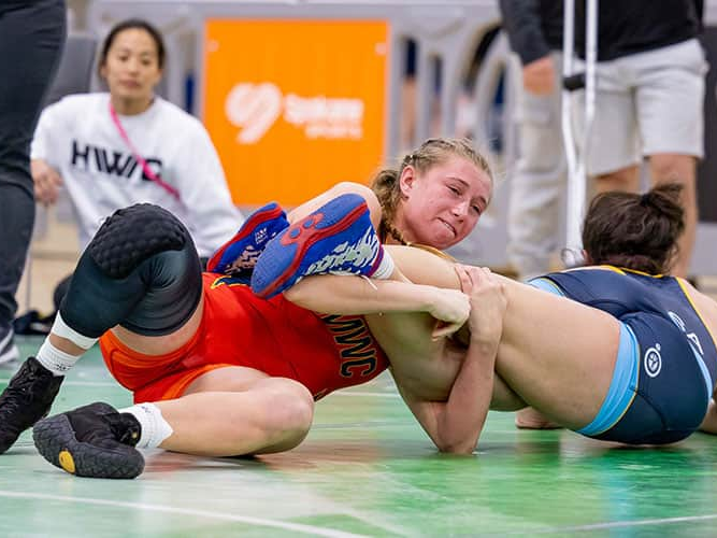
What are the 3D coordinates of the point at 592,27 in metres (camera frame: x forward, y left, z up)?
(11.60, -0.90, 0.93)

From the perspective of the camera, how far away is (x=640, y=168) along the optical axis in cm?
1286

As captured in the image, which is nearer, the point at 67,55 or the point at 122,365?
the point at 122,365

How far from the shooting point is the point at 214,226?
1120 centimetres

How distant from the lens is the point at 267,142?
17272mm

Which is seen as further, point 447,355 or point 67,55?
point 67,55

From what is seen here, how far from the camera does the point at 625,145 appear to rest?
40.5 ft

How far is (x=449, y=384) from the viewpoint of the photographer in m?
6.17

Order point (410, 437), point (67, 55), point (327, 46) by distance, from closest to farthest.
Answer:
1. point (410, 437)
2. point (67, 55)
3. point (327, 46)

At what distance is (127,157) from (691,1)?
2.33 metres

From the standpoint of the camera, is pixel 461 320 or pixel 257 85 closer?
pixel 461 320

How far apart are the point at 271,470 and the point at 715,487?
0.81 m

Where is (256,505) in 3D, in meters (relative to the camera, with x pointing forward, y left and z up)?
(4.81, 0.16, -0.38)

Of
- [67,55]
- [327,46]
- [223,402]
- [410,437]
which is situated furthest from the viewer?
[327,46]

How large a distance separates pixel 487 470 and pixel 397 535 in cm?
133

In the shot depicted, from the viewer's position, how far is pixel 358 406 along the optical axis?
8.07 m

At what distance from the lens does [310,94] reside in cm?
1721

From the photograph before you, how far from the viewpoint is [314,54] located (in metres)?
17.2

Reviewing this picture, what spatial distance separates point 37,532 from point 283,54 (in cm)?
1297

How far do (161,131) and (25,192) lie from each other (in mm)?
2337

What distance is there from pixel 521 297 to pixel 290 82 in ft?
36.9

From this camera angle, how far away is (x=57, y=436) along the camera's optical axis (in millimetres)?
5161

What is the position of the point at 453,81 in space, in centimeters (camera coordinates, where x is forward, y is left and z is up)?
(1747, -55, 108)
